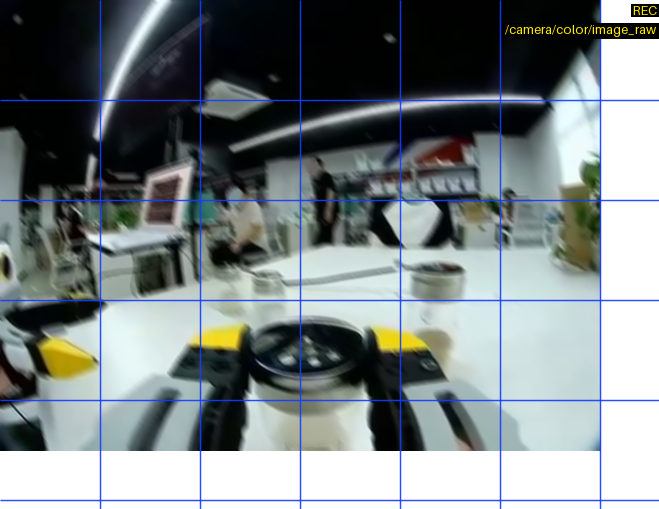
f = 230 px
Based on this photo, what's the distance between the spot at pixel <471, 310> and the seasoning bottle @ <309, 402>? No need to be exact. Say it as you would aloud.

Three hundred eighty-four millimetres

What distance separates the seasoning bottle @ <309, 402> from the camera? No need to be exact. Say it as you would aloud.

Seventy millimetres

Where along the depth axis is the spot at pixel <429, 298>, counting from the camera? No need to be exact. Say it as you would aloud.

One hundred seventy-five millimetres

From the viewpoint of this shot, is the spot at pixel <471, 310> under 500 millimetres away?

Yes

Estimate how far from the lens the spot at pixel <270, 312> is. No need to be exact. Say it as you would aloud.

Three hundred thirteen millimetres

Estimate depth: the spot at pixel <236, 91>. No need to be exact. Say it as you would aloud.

Two thousand five hundred seventy-six millimetres

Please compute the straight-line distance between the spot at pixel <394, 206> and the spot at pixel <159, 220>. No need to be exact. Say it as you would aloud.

One thousand one hundred nineteen millimetres

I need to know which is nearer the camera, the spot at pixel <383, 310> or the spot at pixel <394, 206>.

The spot at pixel <383, 310>

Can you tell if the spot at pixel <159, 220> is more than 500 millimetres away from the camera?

Yes

